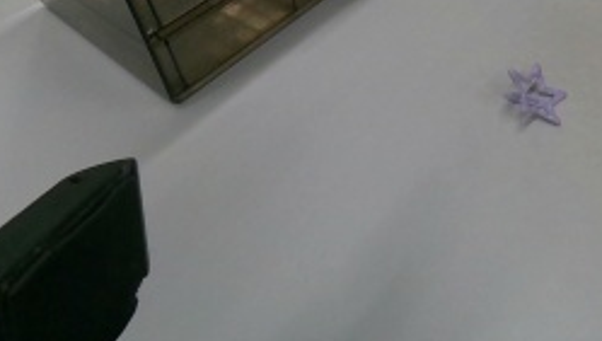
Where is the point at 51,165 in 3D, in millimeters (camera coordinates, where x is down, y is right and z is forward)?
(-2, -109, 235)

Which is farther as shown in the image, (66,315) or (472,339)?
(472,339)

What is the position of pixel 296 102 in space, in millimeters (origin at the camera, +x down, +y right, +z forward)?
(-31, -2, 239)

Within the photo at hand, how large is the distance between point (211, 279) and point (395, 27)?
0.15m

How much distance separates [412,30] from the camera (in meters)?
0.26

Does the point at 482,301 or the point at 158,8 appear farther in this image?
the point at 158,8

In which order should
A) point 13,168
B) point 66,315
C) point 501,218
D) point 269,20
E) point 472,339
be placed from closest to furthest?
point 66,315, point 472,339, point 501,218, point 13,168, point 269,20

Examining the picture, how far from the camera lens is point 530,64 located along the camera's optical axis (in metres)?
0.23

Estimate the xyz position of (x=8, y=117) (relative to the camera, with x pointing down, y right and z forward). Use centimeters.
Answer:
(-2.6, -14.0, 25.7)

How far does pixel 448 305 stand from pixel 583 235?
0.06 metres

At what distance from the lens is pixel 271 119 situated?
235 mm

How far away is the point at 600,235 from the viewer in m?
0.18

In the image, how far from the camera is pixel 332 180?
8.31 inches

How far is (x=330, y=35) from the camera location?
264 millimetres

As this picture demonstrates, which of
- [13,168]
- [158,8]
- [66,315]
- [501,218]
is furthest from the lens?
[13,168]

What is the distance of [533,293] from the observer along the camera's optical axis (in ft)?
0.57

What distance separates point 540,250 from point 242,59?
16.1cm

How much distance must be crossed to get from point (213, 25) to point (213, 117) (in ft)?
0.14

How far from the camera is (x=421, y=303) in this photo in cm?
17.7

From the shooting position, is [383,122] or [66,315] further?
[383,122]

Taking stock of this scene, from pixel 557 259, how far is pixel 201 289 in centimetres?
12.5

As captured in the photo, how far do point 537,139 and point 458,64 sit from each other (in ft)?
0.18

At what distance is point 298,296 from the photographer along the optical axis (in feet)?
0.60
